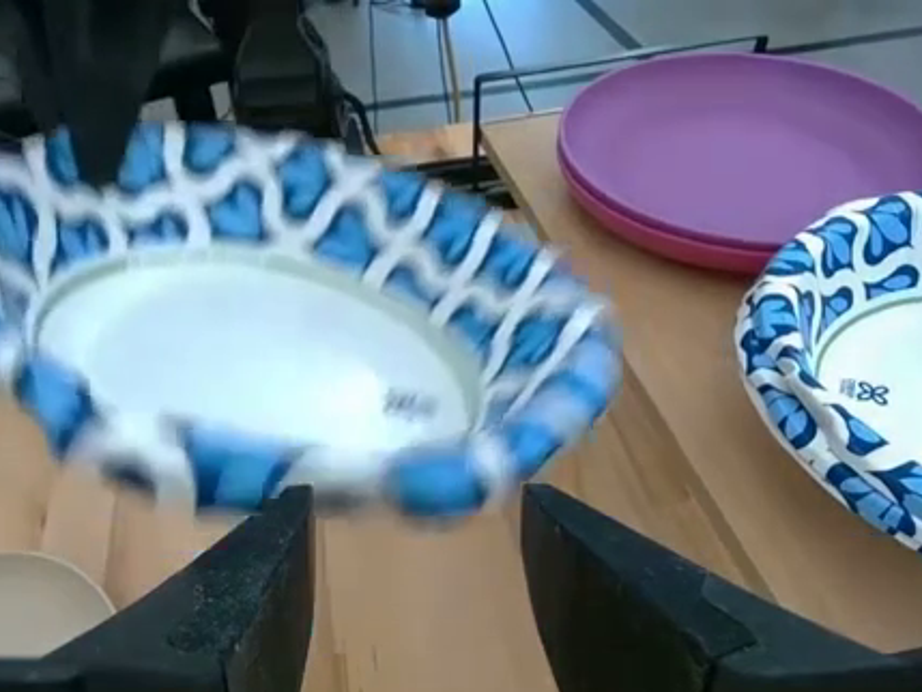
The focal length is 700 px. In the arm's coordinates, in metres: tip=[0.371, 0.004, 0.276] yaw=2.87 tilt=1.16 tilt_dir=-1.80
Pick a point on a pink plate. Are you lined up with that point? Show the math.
Pink plate: pixel (701, 254)
Spot straight below the gripper: below the picture
Gap right in the picture ≈ 0.144 m
Gap up in the picture ≈ 0.225 m
Picture right, in the arm's axes = (cos(yaw), sin(yaw)) = (cos(2.87), sin(2.87)) = (-0.963, 0.268)
Picture up, in the arm's axes = (-sin(yaw), cos(yaw)) = (-0.268, -0.963)
Move = gap right × picture right + gap up × picture up = 0.144 × (-0.963, 0.268) + 0.225 × (-0.268, -0.963) = (-0.199, -0.178) m
Target = tip + move = (0.371, 0.004) + (-0.199, -0.178) = (0.172, -0.174) m
Length of the move = √((-0.199)² + (-0.178)²) = 0.267 m
Lined up (within 0.02 m)? 0.267 ≥ 0.02, so no
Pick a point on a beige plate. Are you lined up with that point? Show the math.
Beige plate: pixel (5, 604)
Spot straight below the gripper: below the picture
Gap right in the picture ≈ -0.254 m
Gap up in the picture ≈ 0.143 m
Picture right, in the arm's axes = (cos(yaw), sin(yaw)) = (cos(2.87), sin(2.87)) = (-0.963, 0.268)
Picture up, in the arm's axes = (-sin(yaw), cos(yaw)) = (-0.268, -0.963)
Move = gap right × picture right + gap up × picture up = -0.254 × (-0.963, 0.268) + 0.143 × (-0.268, -0.963) = (0.206, -0.206) m
Target = tip + move = (0.371, 0.004) + (0.206, -0.206) = (0.577, -0.202) m
Length of the move = √(0.206² + (-0.206)²) = 0.291 m
Lined up (within 0.02 m)? 0.291 ≥ 0.02, so no
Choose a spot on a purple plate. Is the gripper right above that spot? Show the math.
Purple plate: pixel (725, 142)
Spot straight below the gripper: below the picture
Gap right in the picture ≈ 0.191 m
Gap up in the picture ≈ 0.328 m
Picture right, in the arm's axes = (cos(yaw), sin(yaw)) = (cos(2.87), sin(2.87)) = (-0.963, 0.268)
Picture up, in the arm's axes = (-sin(yaw), cos(yaw)) = (-0.268, -0.963)
Move = gap right × picture right + gap up × picture up = 0.191 × (-0.963, 0.268) + 0.328 × (-0.268, -0.963) = (-0.272, -0.265) m
Target = tip + move = (0.371, 0.004) + (-0.272, -0.265) = (0.099, -0.261) m
Length of the move = √((-0.272)² + (-0.265)²) = 0.380 m
Lined up (within 0.02 m)? 0.380 ≥ 0.02, so no
